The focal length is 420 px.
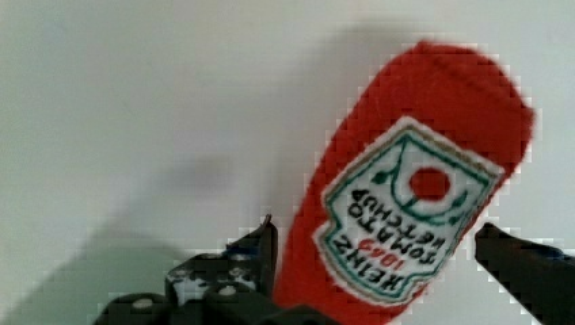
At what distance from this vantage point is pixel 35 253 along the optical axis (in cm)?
17.7

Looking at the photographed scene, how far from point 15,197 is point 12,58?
5.9cm

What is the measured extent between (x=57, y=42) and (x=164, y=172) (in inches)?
2.81

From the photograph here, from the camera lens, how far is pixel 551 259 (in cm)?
12.6

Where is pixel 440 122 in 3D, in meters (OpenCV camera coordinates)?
(0.051, -0.013, 0.146)

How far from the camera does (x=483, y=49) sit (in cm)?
18.7

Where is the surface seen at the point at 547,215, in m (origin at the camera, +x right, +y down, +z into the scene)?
(0.111, 0.025, 0.185)

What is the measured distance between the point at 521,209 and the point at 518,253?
0.053m

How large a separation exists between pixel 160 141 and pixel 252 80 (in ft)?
0.157

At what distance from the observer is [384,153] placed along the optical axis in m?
0.151

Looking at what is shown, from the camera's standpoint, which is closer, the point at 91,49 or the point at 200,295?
the point at 200,295

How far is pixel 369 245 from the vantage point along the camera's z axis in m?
0.157

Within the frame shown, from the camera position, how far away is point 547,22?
187 mm

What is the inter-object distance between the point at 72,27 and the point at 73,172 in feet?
0.203

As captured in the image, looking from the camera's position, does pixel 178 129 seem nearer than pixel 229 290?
No

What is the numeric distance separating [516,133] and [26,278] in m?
0.200

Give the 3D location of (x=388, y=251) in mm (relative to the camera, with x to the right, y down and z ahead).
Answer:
(36, 35, 157)

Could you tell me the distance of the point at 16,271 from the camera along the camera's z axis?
0.578 ft

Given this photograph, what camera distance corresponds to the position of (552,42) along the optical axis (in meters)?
0.187

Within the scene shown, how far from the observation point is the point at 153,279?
178 millimetres
